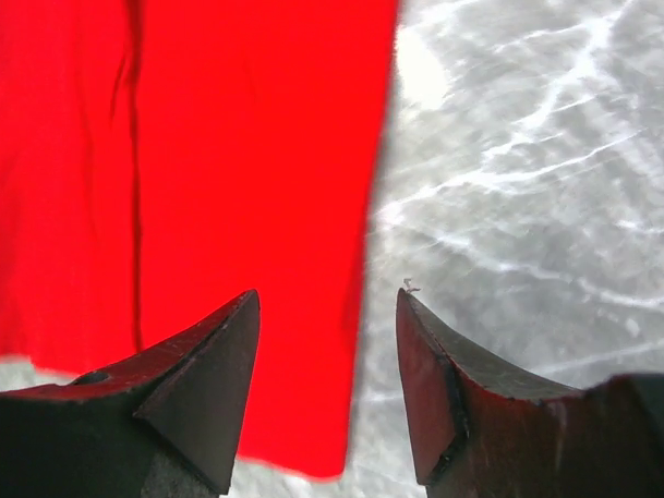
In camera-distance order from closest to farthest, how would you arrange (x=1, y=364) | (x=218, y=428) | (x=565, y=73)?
(x=218, y=428), (x=565, y=73), (x=1, y=364)

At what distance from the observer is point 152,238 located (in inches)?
10.46

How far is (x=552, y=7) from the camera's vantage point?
0.610 feet

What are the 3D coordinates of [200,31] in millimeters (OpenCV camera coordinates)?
(-71, -117, 230)

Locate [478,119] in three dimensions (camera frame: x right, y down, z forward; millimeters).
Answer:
(70, -62, 204)

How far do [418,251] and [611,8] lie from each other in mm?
136

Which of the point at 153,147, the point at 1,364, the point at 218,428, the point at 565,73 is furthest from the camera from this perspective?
the point at 1,364

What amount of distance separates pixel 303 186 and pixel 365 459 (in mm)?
167

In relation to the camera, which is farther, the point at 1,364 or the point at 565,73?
the point at 1,364

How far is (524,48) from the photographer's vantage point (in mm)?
192

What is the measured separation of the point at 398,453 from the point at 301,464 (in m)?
0.059

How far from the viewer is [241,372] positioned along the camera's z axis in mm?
123

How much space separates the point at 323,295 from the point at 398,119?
101 millimetres

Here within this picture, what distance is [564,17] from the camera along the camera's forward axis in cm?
18.5

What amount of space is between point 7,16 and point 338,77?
0.211 m

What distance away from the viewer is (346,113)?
214 mm

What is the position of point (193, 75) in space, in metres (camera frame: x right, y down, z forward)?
(-0.076, -0.095, 0.236)

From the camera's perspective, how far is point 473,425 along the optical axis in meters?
0.060

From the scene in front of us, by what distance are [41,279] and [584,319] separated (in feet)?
1.090

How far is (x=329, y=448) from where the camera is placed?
0.828ft

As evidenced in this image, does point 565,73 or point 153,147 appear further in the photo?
point 153,147

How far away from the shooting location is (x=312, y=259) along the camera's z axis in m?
0.235
